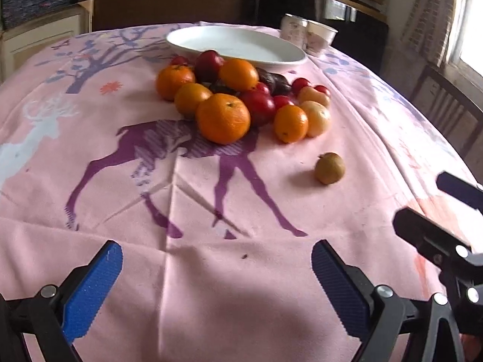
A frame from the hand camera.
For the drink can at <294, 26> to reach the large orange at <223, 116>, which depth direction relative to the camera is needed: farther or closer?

closer

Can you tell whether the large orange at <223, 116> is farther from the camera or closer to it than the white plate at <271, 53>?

closer

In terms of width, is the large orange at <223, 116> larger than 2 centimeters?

yes

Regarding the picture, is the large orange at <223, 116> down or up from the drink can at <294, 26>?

down

